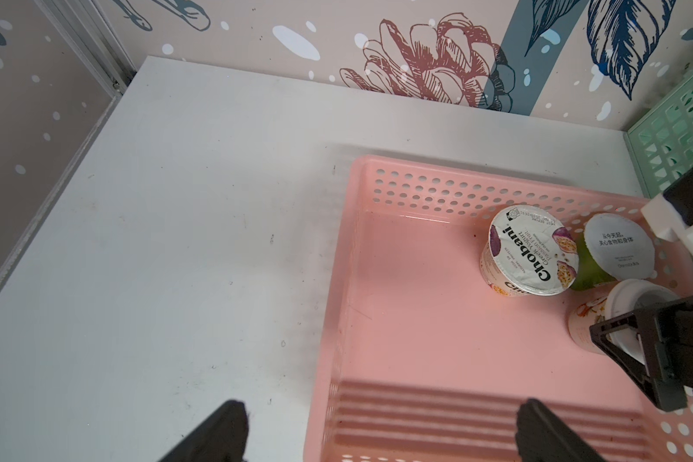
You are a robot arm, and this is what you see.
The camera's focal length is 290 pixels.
Only counting the approach direction, the pink basket at (435,356) is forward of the fingertip plane by 15.7 cm.
The side offset from the fingertips to the pink basket at (435,356) works out to 5.4 cm to the right.
The Chobani yogurt at (528,256) lies ahead of the gripper tips, along the gripper axis, by 19.5 cm.
The side-to-side move that centers the gripper on the Chobani yogurt at (528,256) is 14.6 cm to the right.
